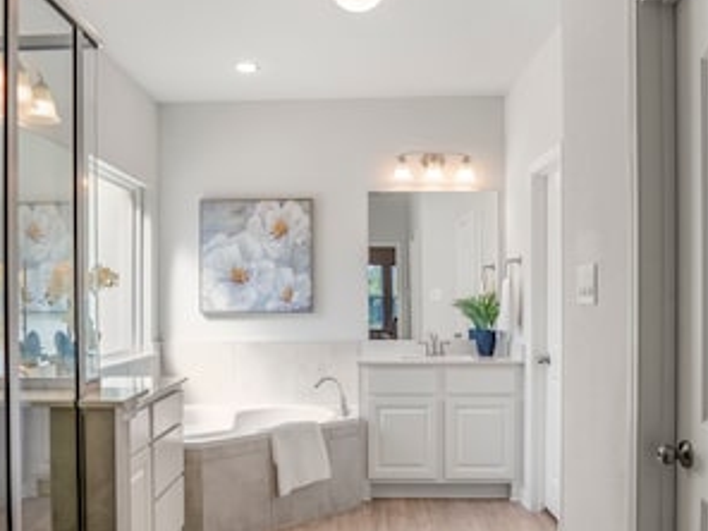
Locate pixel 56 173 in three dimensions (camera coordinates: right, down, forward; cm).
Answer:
(-67, -20, 163)

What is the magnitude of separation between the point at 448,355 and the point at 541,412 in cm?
80

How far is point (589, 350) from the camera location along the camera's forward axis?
218 centimetres

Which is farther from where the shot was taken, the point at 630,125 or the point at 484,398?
the point at 484,398

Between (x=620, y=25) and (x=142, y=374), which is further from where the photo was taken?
(x=142, y=374)

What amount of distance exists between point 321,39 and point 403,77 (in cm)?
85

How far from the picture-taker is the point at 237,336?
503 cm

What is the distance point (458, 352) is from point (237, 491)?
6.14 ft

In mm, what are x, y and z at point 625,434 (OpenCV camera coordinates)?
(707, 445, 1872)

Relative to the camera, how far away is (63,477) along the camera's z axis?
1539 millimetres

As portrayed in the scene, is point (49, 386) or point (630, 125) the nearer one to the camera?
point (49, 386)

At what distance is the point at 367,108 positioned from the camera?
16.9 feet

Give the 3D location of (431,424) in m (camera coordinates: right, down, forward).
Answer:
(0.50, 1.03, 4.59)

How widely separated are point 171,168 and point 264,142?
27.0 inches

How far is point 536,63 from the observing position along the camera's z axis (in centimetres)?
429

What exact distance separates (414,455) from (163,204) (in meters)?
2.45

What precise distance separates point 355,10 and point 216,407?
9.06 feet

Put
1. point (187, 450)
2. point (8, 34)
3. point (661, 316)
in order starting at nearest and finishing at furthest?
point (8, 34) → point (661, 316) → point (187, 450)

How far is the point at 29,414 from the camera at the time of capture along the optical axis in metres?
1.44

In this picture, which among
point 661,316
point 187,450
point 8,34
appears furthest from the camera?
point 187,450

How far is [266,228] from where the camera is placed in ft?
16.5

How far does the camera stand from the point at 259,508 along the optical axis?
3877 mm

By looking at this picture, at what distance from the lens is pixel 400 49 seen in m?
4.16
